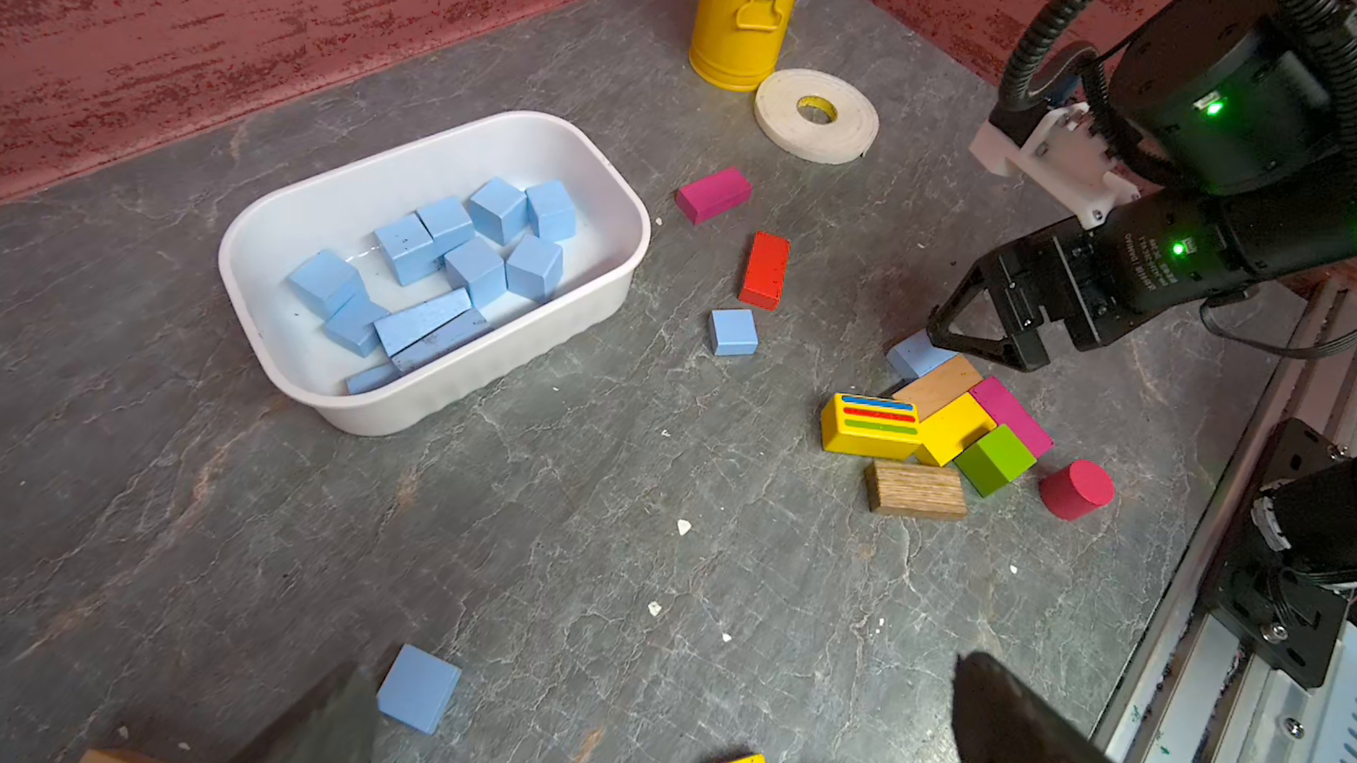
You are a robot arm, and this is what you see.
### I'm curious how wide the blue brick @ x=418, y=686 is.
About 3.2 centimeters

### Now determine: the blue brick @ x=418, y=686 or the pale blue cube @ x=471, y=262, which is farther from the camera?
The pale blue cube

### Estimate depth: the white tray @ x=528, y=150.
About 45.4 centimeters

